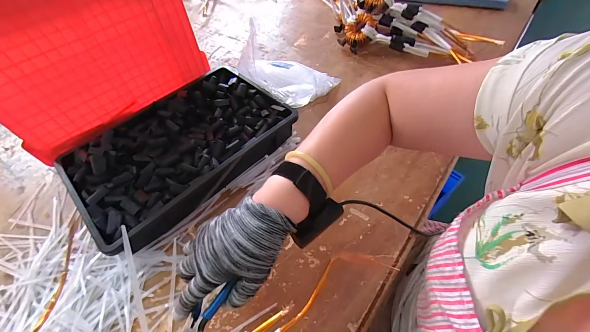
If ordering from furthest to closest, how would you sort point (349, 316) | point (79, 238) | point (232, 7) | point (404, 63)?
point (232, 7) → point (404, 63) → point (79, 238) → point (349, 316)

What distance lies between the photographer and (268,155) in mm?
516

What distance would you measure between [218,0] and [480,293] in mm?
1102

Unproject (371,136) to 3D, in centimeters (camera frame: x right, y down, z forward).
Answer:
(9.3, -3.6, 33.0)

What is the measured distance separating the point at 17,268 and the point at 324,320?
18.55 inches

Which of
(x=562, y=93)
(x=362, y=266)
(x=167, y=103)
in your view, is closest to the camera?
(x=562, y=93)

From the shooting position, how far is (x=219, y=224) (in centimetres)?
29.4

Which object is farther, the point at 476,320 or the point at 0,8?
the point at 0,8

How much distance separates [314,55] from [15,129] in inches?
24.41

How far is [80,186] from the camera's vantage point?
0.429 m

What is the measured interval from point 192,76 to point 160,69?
0.231 ft

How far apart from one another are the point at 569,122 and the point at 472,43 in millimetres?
594

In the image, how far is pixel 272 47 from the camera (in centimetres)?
75.9

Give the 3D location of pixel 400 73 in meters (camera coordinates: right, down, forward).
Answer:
(0.133, -0.116, 0.341)

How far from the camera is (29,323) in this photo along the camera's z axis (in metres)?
0.364

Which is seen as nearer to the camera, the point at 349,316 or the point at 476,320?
the point at 476,320

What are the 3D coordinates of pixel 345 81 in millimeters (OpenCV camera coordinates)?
(118, -199, 642)

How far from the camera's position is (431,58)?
2.128ft

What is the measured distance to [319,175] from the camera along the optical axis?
29.9 centimetres

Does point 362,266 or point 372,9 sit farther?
point 372,9

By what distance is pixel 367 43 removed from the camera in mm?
691

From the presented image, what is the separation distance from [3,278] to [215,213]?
1.054 ft

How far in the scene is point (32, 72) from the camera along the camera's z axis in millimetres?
434
